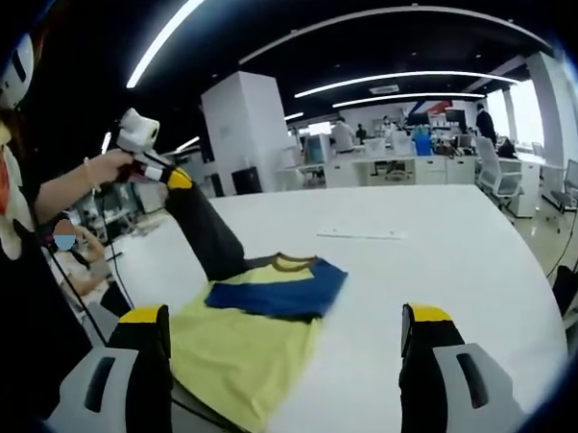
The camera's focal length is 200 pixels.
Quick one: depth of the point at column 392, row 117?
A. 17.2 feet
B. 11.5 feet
A
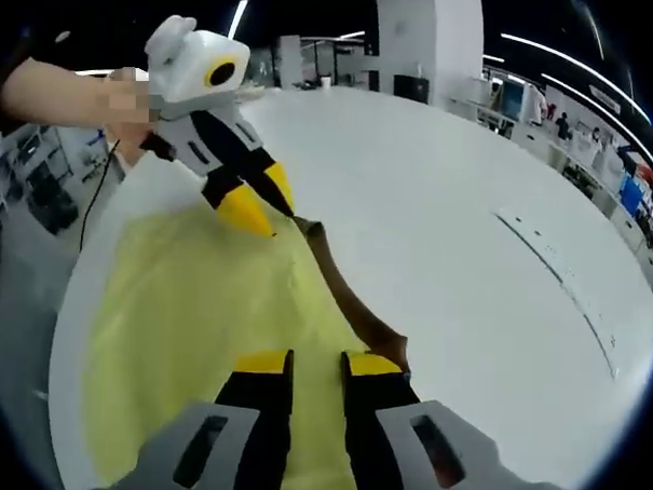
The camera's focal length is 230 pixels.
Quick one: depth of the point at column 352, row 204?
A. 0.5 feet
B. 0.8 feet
B
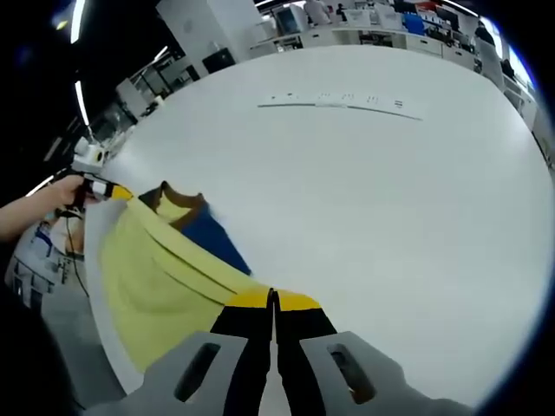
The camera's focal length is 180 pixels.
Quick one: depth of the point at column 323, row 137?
0.7 feet
